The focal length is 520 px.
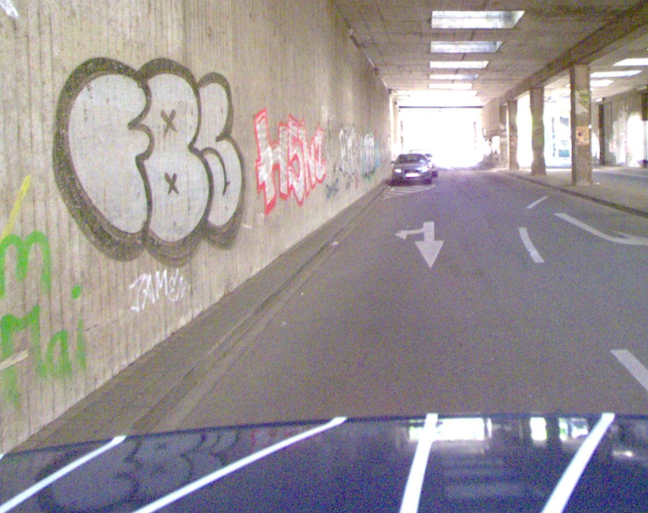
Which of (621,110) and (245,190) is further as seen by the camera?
(621,110)

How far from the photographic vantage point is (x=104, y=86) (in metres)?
3.70

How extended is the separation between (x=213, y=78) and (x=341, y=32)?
842cm

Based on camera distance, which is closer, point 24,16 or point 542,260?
point 24,16

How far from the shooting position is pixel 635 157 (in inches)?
1166

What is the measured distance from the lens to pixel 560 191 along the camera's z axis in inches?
626

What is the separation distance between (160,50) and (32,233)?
1872 millimetres

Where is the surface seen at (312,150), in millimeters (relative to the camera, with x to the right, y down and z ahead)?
(-164, -1939, 9647)

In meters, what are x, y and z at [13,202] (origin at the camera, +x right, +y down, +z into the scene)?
(-1.55, -0.31, 3.07)

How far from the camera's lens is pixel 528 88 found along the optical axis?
75.4 ft

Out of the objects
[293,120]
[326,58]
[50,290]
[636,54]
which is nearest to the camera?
[50,290]

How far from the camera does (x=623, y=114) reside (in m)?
30.9

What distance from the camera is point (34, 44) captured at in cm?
307

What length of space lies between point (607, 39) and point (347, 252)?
9.55m

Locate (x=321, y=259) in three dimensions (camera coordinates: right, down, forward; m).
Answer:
(0.02, 0.02, 8.41)

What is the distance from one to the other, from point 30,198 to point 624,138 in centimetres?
3618

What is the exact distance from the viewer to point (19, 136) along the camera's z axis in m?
3.06

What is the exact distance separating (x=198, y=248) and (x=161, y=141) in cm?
113

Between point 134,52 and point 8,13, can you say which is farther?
point 134,52

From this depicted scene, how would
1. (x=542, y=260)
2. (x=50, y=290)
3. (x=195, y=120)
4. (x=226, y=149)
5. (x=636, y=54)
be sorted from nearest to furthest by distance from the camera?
(x=50, y=290)
(x=195, y=120)
(x=226, y=149)
(x=542, y=260)
(x=636, y=54)

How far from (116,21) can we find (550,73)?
18.8 m

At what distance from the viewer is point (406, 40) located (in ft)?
48.4

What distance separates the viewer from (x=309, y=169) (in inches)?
374
